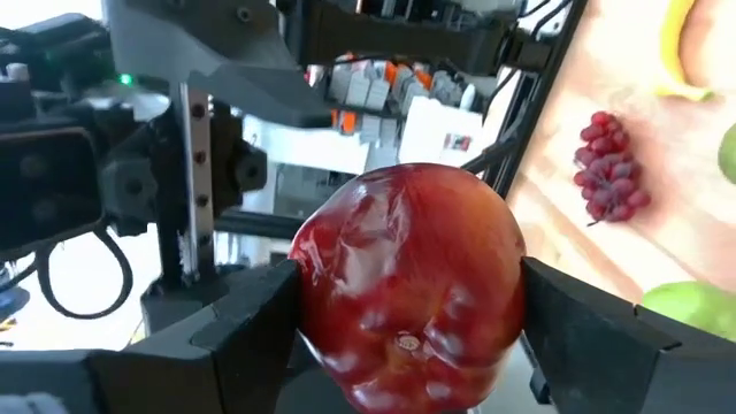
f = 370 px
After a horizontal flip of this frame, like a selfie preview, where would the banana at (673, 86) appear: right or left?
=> Left.
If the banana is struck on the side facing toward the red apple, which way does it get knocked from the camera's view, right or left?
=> Right.
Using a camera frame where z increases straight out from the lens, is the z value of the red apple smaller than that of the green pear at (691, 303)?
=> Yes.
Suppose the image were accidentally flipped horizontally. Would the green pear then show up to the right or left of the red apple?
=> Left.
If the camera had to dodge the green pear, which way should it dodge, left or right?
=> Left.
